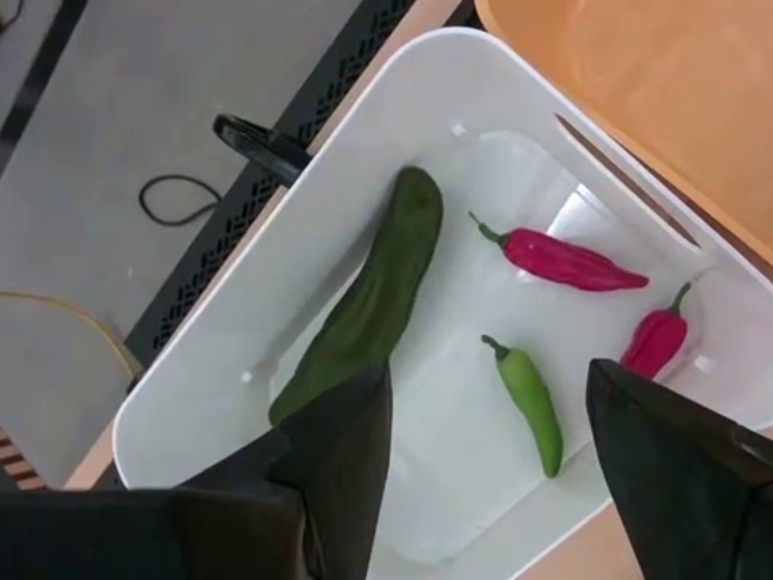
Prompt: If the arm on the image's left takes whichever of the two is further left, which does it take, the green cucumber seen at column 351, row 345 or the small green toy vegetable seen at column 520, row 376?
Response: the green cucumber

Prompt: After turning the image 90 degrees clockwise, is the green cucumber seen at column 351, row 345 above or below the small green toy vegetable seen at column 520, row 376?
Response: above

